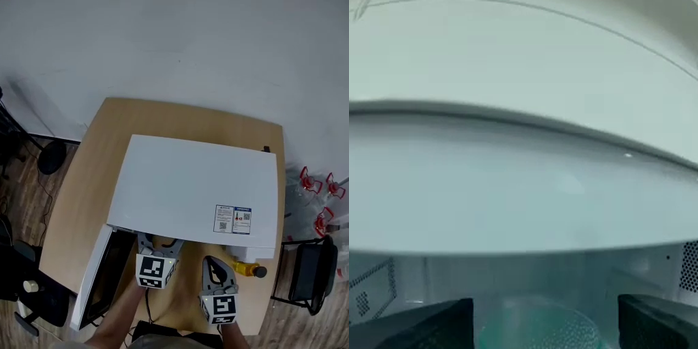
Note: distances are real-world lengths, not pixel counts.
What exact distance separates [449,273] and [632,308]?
0.286 m

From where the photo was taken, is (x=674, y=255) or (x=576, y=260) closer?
(x=674, y=255)

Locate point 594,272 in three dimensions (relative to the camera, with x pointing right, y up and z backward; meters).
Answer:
(0.119, -0.164, -0.266)

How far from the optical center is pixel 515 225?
0.038 m

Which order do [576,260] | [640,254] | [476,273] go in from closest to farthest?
[640,254]
[476,273]
[576,260]

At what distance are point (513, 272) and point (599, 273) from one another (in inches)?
5.82

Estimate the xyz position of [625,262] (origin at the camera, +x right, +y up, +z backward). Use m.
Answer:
(0.136, -0.114, -0.204)

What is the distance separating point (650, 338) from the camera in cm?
3.9

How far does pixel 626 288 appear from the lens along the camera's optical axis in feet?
0.630

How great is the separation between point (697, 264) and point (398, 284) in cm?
34.4

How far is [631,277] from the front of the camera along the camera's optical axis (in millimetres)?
189

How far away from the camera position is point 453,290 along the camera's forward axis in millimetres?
260

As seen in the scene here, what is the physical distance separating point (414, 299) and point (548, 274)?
0.225m

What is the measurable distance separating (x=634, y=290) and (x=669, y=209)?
20.9 cm

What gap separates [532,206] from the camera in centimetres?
4.0

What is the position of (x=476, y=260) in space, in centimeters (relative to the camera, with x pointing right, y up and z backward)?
(-8.0, -13.8, -27.8)

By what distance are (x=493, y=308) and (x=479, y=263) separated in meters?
0.081

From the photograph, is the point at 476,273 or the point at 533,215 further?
the point at 476,273

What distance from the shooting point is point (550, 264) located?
0.997 feet

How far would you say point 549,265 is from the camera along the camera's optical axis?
30.3 cm

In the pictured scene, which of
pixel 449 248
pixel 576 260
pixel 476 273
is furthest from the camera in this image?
pixel 576 260

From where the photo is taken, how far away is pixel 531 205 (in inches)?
1.56

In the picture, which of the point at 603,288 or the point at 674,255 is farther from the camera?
the point at 603,288
